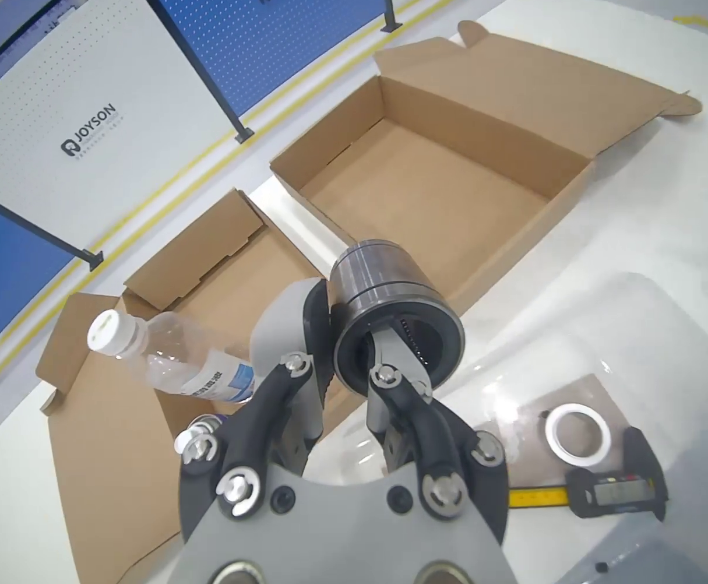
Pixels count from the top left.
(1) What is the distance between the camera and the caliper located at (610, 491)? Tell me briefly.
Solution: It's 19.7 centimeters away.
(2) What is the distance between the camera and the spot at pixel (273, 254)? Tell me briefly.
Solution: It's 39.8 centimeters away.
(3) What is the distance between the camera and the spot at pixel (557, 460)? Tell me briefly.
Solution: It's 22.9 centimeters away.
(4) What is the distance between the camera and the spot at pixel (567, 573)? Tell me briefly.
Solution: It's 19.3 centimeters away.
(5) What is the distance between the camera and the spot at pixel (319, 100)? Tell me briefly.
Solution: It's 194.1 centimeters away.
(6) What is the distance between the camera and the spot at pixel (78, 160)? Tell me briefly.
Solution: It's 158.1 centimeters away.
